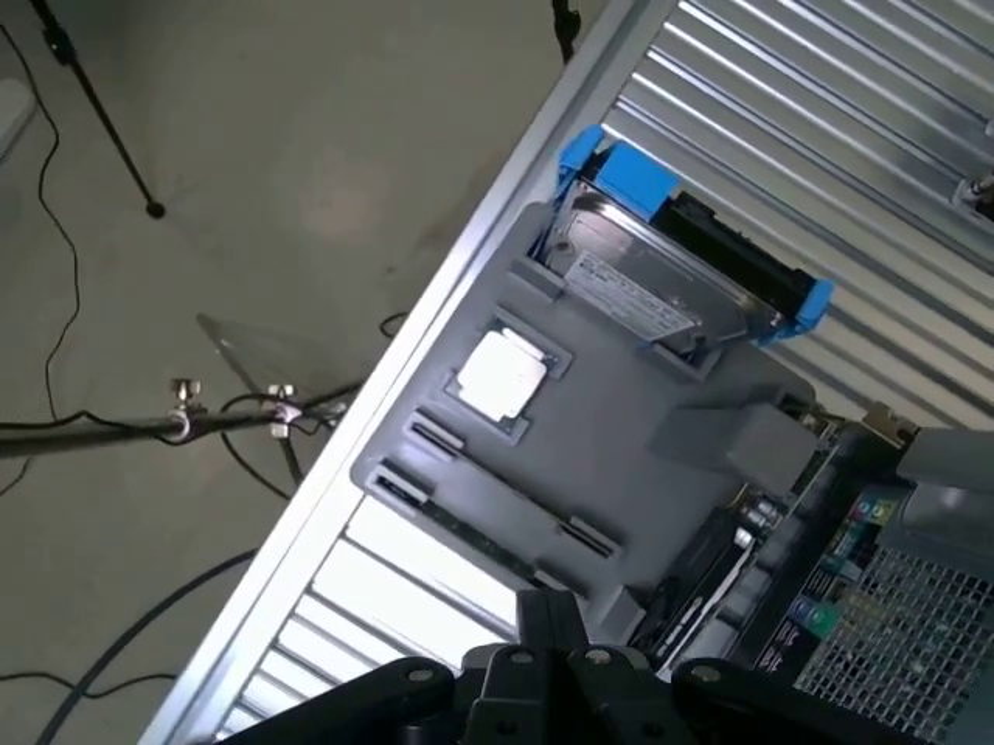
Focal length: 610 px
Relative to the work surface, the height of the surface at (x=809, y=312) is 16.0 centimeters.
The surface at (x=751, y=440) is 13.9 centimeters above the work surface.
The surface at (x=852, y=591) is 4.8 centimeters above the work surface.
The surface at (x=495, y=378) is 2.0 centimeters above the work surface.
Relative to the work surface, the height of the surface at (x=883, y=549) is 5.1 centimeters.
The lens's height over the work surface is 38.0 centimeters.
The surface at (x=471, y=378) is 2.0 centimeters above the work surface.
